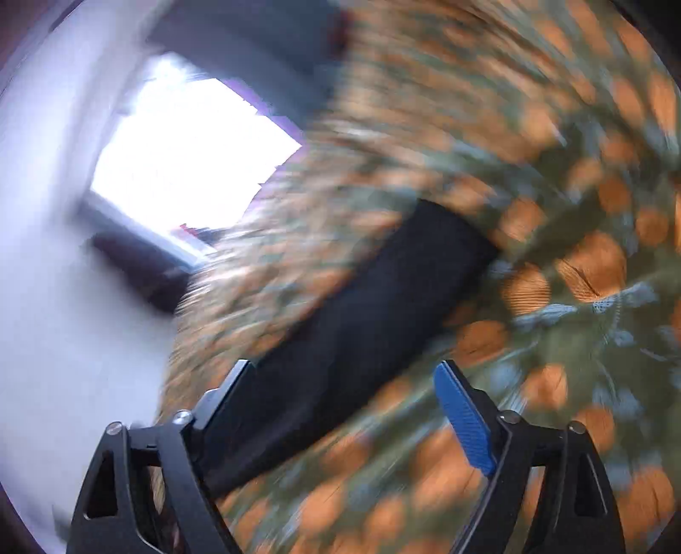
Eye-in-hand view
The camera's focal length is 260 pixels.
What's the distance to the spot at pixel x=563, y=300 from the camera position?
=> 4.7 inches
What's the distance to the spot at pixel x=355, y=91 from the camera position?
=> 23.6 inches
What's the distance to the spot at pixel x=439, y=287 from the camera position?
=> 8.2 inches
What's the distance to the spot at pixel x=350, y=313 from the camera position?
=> 11.0 inches
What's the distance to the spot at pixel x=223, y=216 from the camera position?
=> 114.8 inches
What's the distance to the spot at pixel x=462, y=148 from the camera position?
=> 10.2 inches
